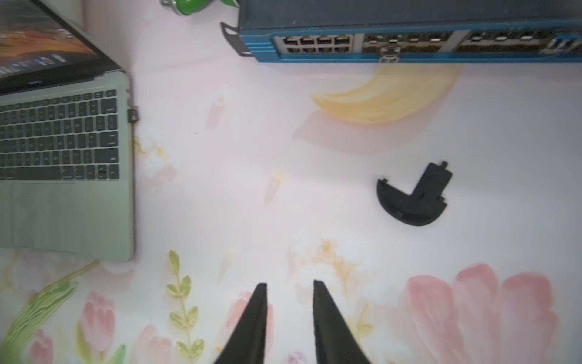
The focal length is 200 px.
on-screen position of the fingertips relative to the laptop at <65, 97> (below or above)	Below.
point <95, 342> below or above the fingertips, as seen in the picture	Below.
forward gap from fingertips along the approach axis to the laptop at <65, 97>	8.3 in.
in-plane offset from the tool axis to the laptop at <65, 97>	11.4 in to the left / 2.2 in up.
